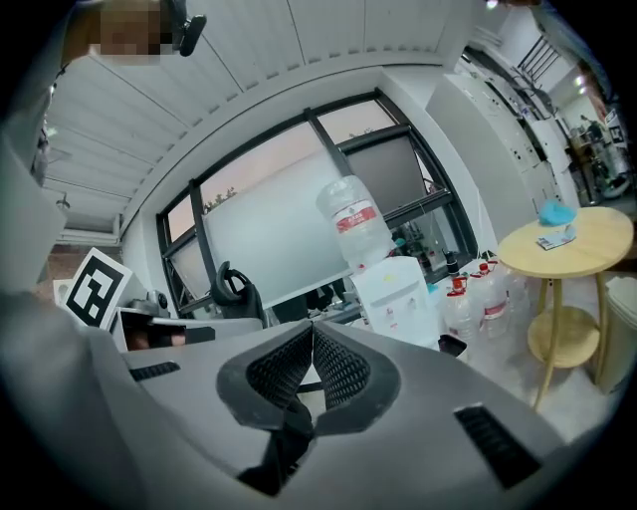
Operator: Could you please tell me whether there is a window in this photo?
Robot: Yes, there is.
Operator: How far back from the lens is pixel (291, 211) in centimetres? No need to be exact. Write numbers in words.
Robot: one hundred forty-one centimetres
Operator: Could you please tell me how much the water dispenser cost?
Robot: The photo can't show its price.
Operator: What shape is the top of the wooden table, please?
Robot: The top of the table is round.
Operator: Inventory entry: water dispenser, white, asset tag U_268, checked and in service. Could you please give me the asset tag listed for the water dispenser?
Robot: U_268
